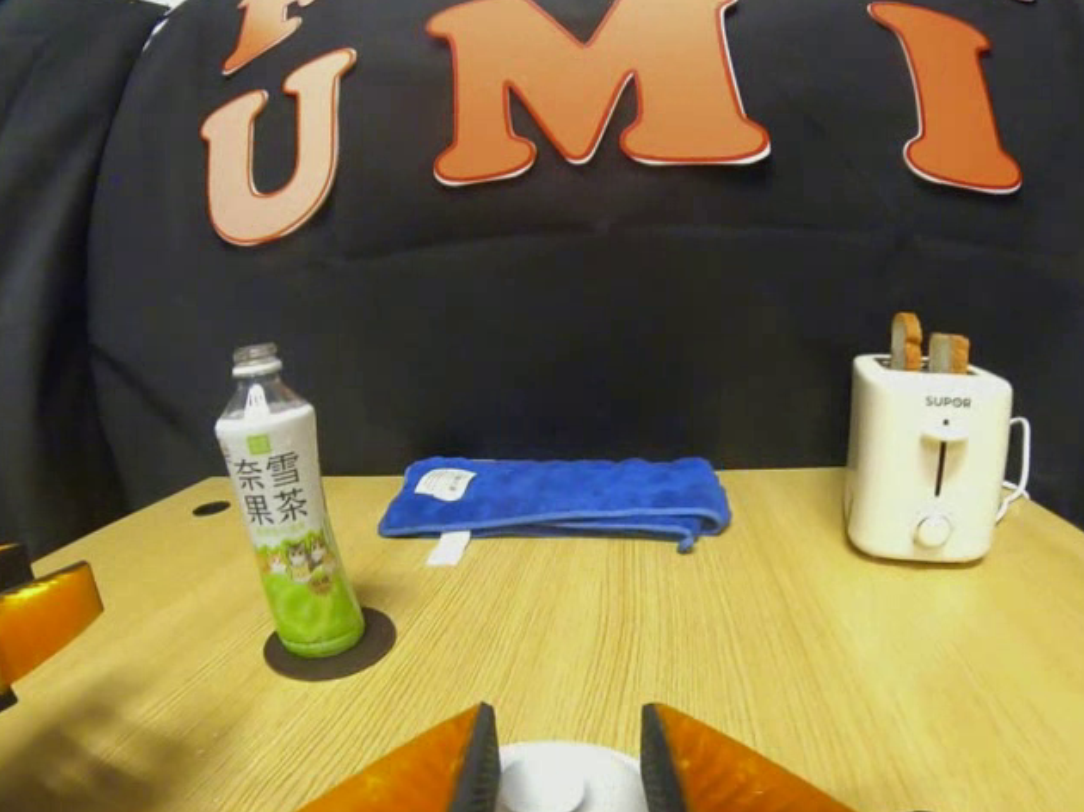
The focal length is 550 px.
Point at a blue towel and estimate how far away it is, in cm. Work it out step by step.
Location: (491, 498)
Edge pixels: (391, 504), (726, 504)
Apparent size = 726 - 391 = 335 px
True size ~ 32.3 cm
Depth = focal length * true size / apparent size = 550 * 32.3 / 335 = 53.0 cm
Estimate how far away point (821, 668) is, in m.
0.266
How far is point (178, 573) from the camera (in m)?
0.411
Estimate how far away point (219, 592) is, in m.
0.380
